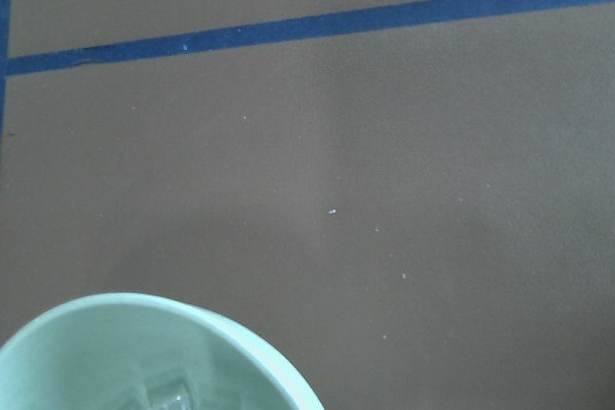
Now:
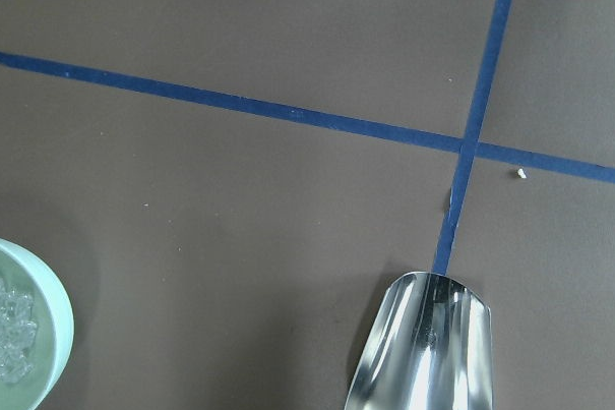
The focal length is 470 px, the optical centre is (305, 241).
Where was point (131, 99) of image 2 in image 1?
[283, 54]
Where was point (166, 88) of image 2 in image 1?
[335, 21]
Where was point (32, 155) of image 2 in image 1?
[147, 177]
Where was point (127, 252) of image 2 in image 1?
[312, 299]
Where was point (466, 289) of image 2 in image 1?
out of view
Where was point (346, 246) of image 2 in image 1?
out of view
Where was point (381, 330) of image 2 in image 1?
out of view
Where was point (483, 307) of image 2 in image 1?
out of view
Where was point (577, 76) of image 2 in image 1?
out of view
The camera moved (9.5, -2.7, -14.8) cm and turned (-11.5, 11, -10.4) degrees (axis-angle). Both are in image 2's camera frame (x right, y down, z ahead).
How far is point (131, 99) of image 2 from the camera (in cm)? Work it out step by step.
Match in image 1: (283, 54)
Lens distortion: small
Without the rotation = (283, 54) rotated by (11.5, -11, 10.4) degrees = (232, -82)
Shift in y = -82 − 99 = -181 px
Pixels from centre = -82 − 241 = -323 px
Depth = (focal length × move down − pixels from centre × move ahead) / shift = (470 × (-2.7) − (-323) × (-14.8)) / (-181) = (-1269 − 4780.4) / (-181) = -6049.4 / (-181) = 33.4 cm
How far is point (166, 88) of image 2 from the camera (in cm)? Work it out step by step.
Match in image 1: (335, 21)
Lens distortion: small
Without the rotation = (335, 21) rotated by (11.5, -11, 10.4) degrees = (296, -105)
Shift in y = -105 − 88 = -193 px
Pixels from centre = -105 − 241 = -346 px
Depth = (focal length × move down − pixels from centre × move ahead) / shift = (470 × (-2.7) − (-346) × (-14.8)) / (-193) = (-1269 − 5120.8) / (-193) = -6389.8 / (-193) = 33.1 cm
